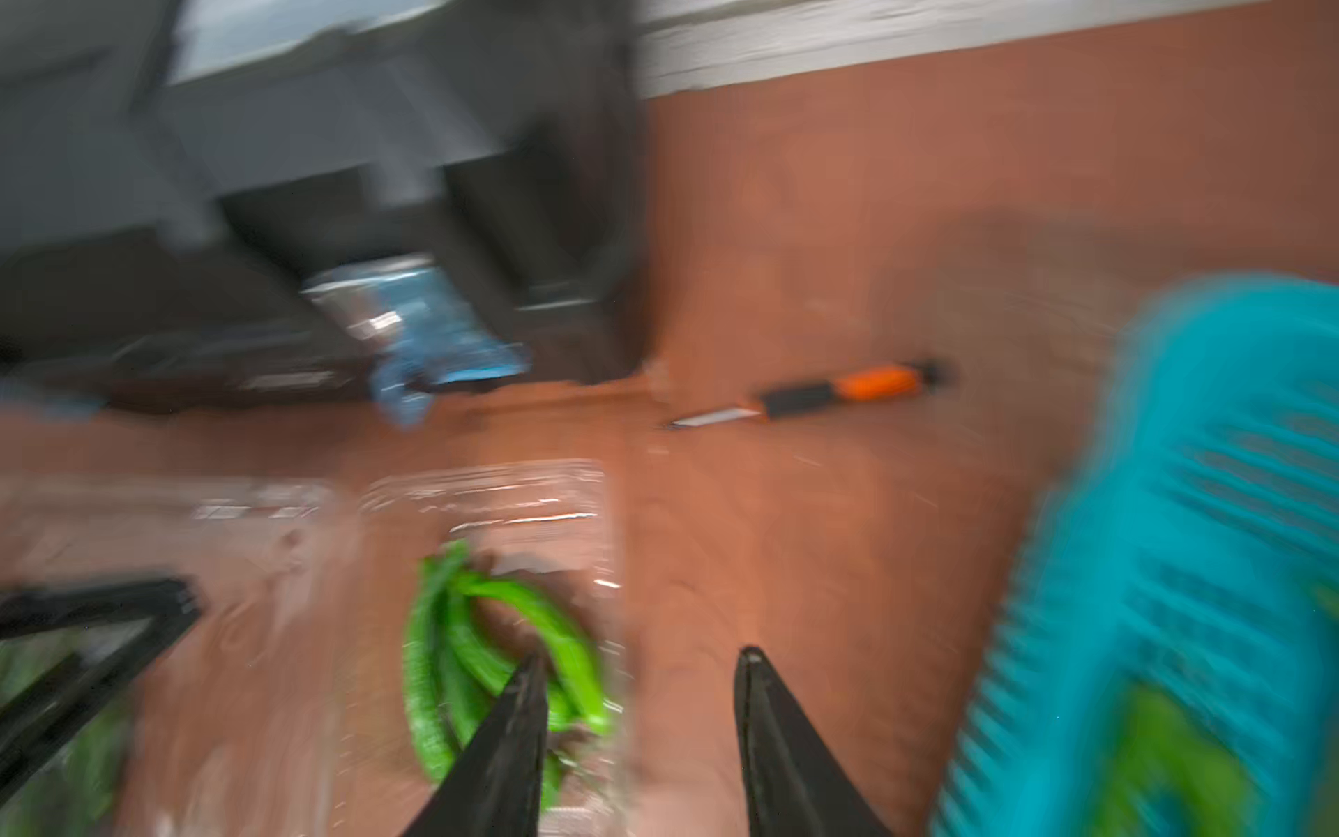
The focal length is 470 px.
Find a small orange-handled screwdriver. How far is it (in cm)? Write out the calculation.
Pixel: (904, 379)
Edges: (675, 420), (942, 372)
Span in pixels = sqrt((942 - 675)^2 + (420 - 372)^2) = 271 px
Physical span: about 13.6 cm
Depth = focal length * physical span / span in pixels = 470 * 13.6 / 271 = 23.6 cm
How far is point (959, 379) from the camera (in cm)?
23.2
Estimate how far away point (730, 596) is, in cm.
22.7
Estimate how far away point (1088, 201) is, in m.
0.24
